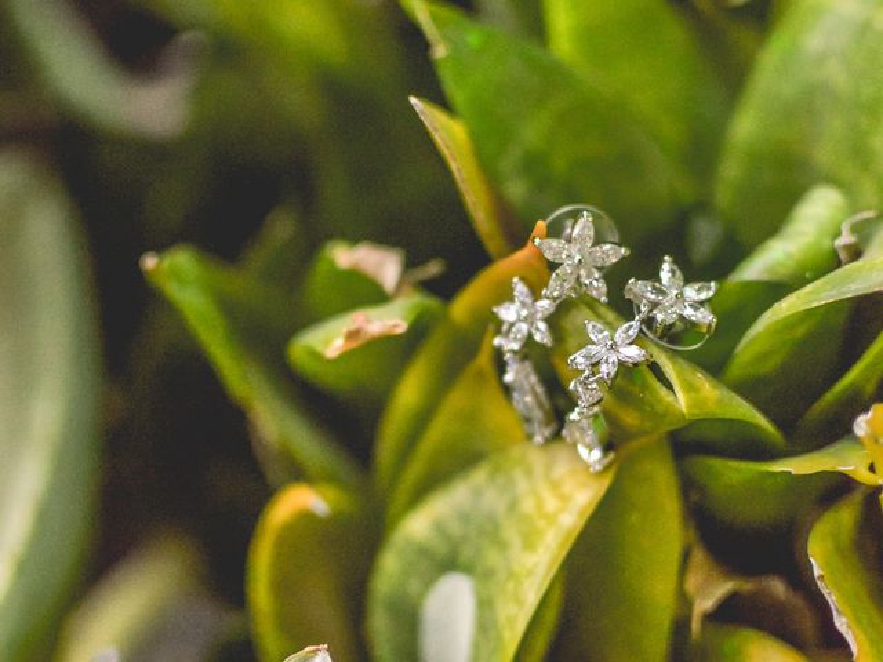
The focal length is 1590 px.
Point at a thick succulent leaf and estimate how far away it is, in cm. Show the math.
Pixel: (447, 357)
Opposite edges: (375, 470), (538, 225)
Apparent span = sqrt((538 - 375)**2 + (470 - 225)**2) = 294 px
Real span ~ 3.4 cm
Distance = focal length * real span / apparent span = 1590 * 3.4 / 294 = 18.4 cm
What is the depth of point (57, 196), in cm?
23.6
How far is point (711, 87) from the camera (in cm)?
20.2
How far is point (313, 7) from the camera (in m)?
0.213
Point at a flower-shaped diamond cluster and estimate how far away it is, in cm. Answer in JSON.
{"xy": [580, 261], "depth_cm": 16.6}
